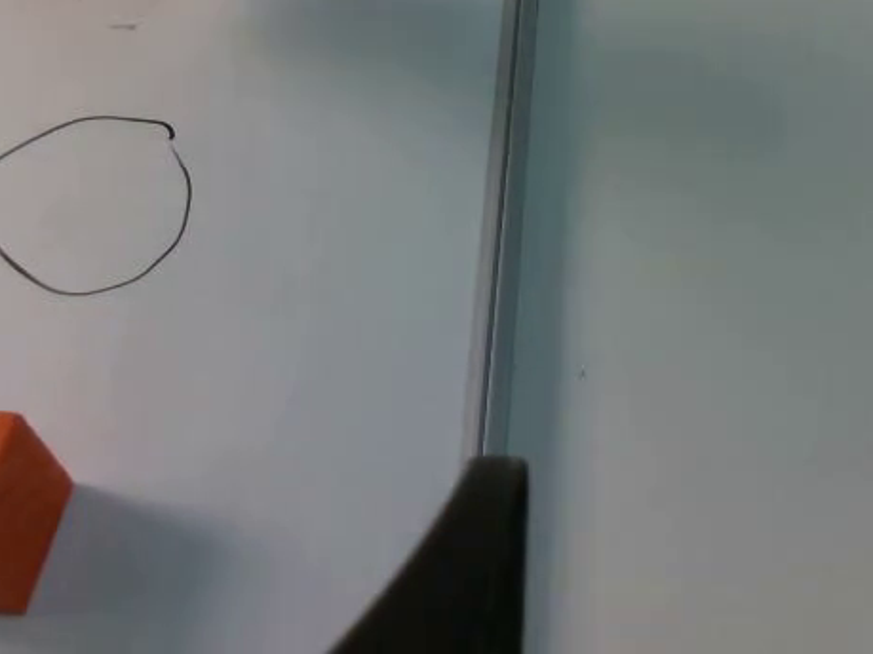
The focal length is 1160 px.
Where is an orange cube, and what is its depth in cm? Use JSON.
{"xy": [4, 500], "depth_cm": 37.0}
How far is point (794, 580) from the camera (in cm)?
38.5
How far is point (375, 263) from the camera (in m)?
0.474
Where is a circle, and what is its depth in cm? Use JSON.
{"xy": [80, 206], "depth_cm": 50.1}
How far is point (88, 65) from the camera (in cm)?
56.0
